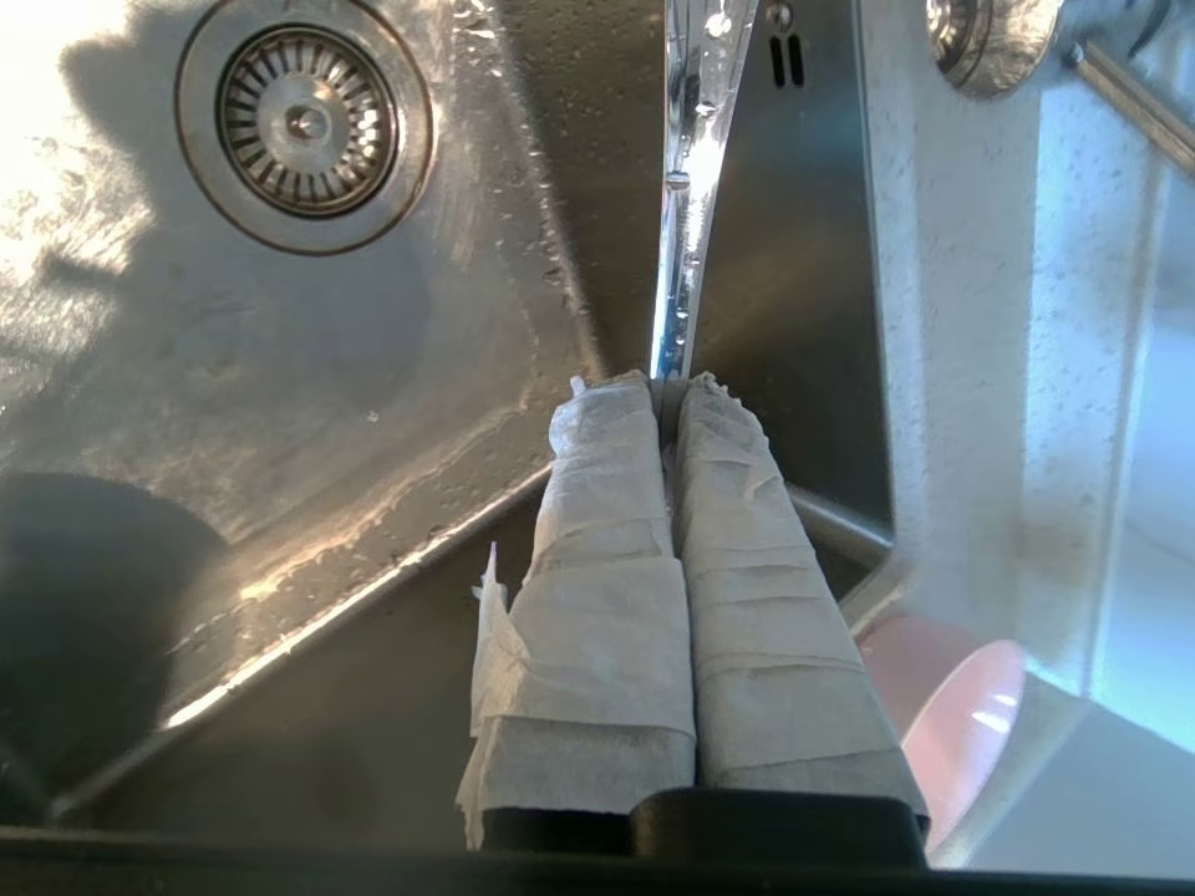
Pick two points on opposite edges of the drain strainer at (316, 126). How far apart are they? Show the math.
Actual size ≈ 11.5 cm
Endpoints: (179, 126), (430, 126)
Size in pixels = 430 - 179 = 251 px
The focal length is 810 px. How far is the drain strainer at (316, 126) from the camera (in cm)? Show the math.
Distance from the camera = focal length * actual size / size in pixels = 810 * 11.5 / 251 = 37.1 cm
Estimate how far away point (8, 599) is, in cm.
34.5
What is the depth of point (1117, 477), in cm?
42.2
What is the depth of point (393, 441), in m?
0.439
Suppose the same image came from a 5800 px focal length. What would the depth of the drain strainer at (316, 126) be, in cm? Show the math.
Distance from the camera = focal length * actual size / size in pixels = 5800 * 11.5 / 251 = 265.7 cm
